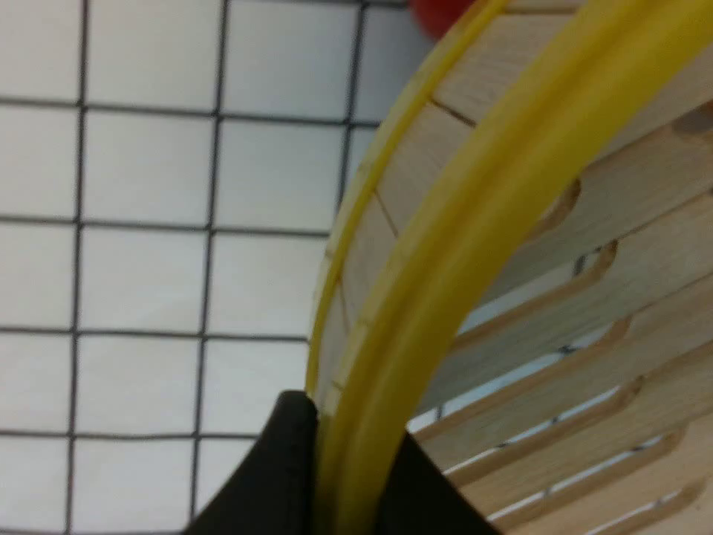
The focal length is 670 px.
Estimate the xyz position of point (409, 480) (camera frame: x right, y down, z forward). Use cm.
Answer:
(0.7, 2.7, 8.6)

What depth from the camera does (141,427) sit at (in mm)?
269

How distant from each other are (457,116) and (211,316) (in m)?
0.19

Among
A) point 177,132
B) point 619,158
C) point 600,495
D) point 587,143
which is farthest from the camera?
point 177,132

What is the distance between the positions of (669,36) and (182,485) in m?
0.26

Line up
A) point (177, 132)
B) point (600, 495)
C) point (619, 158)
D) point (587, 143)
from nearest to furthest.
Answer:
point (587, 143)
point (619, 158)
point (600, 495)
point (177, 132)

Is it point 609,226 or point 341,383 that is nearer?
point 341,383

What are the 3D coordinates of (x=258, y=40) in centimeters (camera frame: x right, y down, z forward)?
(-3.7, -8.4, 24.8)

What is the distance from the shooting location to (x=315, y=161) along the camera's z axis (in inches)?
10.20

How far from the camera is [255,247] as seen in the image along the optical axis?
262mm

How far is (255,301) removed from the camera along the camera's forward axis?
0.27 m

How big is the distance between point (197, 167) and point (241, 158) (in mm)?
17

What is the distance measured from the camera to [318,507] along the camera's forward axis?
8.8 cm

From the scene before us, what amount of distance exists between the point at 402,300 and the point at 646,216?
50 millimetres

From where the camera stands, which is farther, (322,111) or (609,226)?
(322,111)

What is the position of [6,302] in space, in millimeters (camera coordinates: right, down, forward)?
(-135, 13, 252)

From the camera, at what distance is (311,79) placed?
254mm

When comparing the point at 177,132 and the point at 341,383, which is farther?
the point at 177,132

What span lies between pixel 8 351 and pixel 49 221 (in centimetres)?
5.5

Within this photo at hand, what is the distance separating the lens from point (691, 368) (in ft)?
0.40

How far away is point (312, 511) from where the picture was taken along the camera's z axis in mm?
87

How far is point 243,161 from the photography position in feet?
0.84

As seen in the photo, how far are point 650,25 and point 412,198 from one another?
0.113 ft
